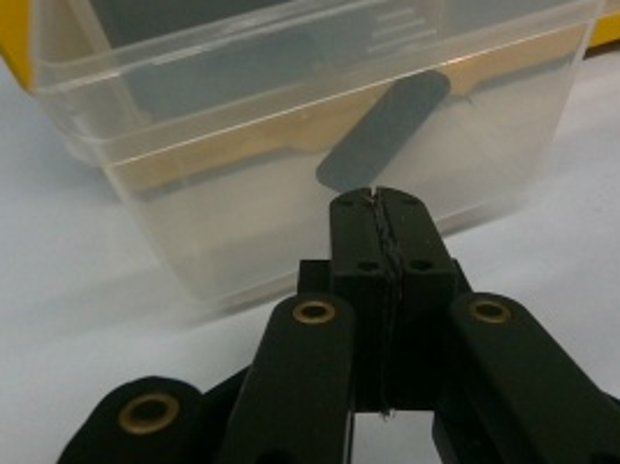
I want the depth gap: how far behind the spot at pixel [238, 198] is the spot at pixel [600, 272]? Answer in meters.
0.032 m.
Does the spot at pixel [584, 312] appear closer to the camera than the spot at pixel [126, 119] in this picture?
Nope.
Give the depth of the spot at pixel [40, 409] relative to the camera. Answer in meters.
0.148 m.
